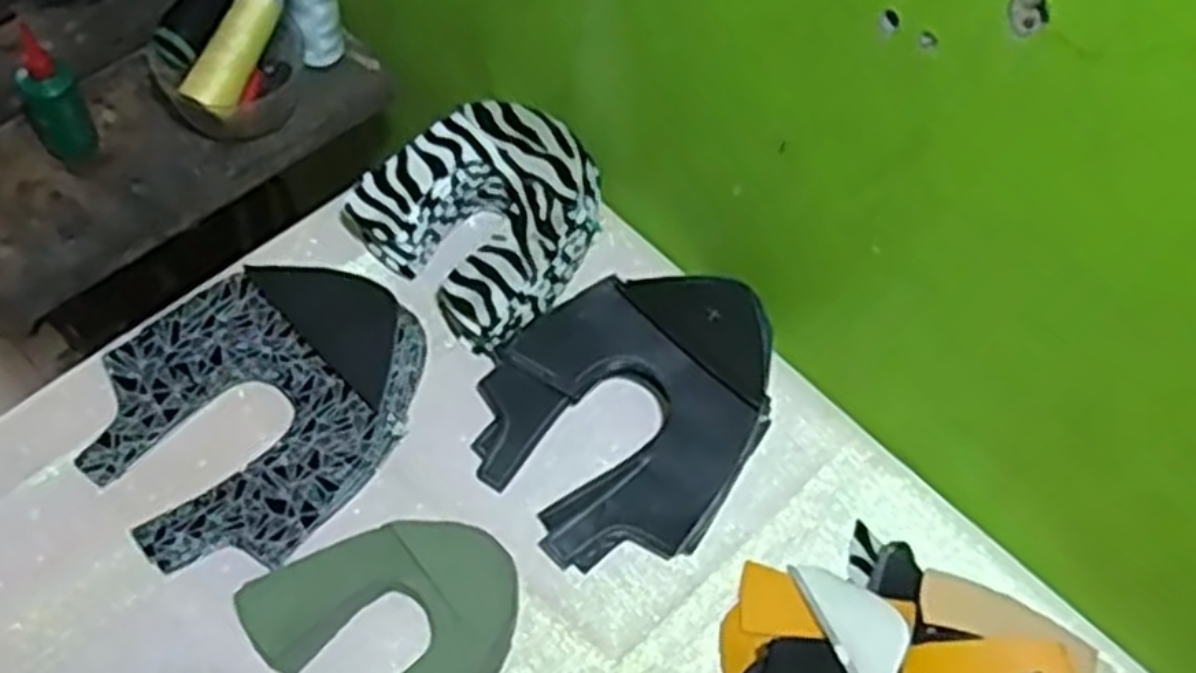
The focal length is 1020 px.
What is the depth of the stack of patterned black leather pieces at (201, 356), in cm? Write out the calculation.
Opposite edges: (103, 362), (426, 362)
Physical size ≈ 22.9 cm
Apparent size = 426 − 103 = 323 px
Depth = focal length × physical size / apparent size = 1020 × 22.9 / 323 = 72.3 cm
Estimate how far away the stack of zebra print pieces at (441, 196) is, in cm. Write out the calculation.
Opposite edges: (397, 276), (568, 127)
Physical size ≈ 17.6 cm
Apparent size = √((568 − 397)² + (276 − 127)²) = 227 px
Depth = focal length × physical size / apparent size = 1020 × 17.6 / 227 = 79.1 cm
